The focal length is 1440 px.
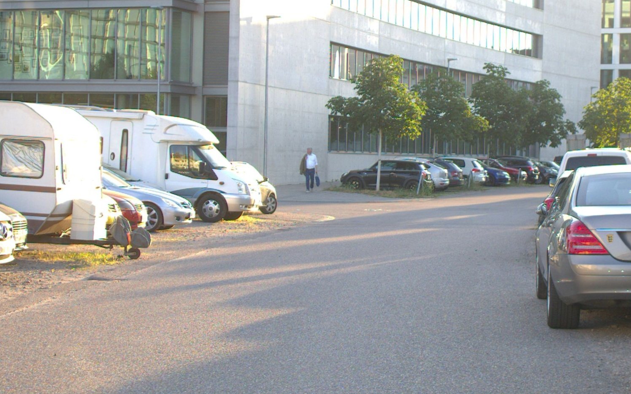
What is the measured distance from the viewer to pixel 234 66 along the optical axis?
60.5 meters

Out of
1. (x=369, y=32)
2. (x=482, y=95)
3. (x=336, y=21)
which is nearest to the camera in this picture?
(x=336, y=21)

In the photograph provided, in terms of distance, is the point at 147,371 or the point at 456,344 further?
the point at 456,344

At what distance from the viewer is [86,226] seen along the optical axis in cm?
2255

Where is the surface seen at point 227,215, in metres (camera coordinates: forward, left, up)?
(35.73, 2.18, -0.46)

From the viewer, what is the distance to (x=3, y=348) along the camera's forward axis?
467 inches

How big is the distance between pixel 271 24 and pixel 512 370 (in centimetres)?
4971

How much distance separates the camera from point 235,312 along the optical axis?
588 inches

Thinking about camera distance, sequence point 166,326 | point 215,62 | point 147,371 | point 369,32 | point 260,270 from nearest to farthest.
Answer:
point 147,371, point 166,326, point 260,270, point 215,62, point 369,32

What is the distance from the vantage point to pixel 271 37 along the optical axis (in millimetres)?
59556

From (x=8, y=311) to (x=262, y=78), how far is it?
44122mm

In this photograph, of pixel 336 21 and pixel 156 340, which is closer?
pixel 156 340

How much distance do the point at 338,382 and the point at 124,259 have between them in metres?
12.5

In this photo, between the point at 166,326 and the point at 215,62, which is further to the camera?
the point at 215,62

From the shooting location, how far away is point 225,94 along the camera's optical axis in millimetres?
60554

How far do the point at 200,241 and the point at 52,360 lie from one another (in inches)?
647

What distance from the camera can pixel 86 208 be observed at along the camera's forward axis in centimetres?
2254

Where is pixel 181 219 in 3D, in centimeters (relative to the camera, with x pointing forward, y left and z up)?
(3095, 287, -47)

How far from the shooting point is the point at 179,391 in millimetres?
9761

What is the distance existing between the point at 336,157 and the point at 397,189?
997 cm

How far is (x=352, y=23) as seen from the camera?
229 feet

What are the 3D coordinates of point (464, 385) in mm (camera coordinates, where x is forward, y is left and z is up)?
(9991, -1029, -1296)

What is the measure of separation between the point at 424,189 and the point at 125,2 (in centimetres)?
1454
